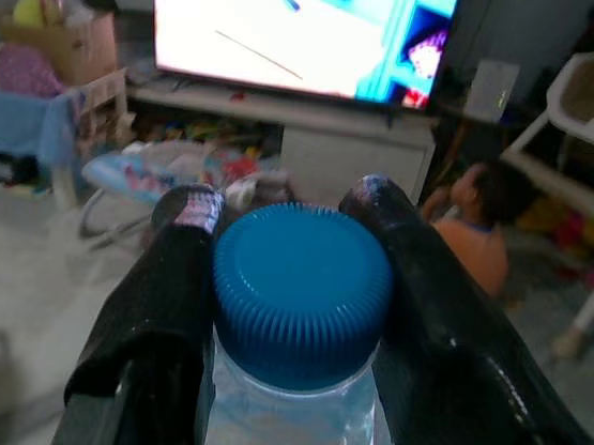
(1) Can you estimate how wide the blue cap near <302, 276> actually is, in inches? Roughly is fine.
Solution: Roughly 1 inch.
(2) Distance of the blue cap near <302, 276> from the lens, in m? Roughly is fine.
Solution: Roughly 0.07 meters.
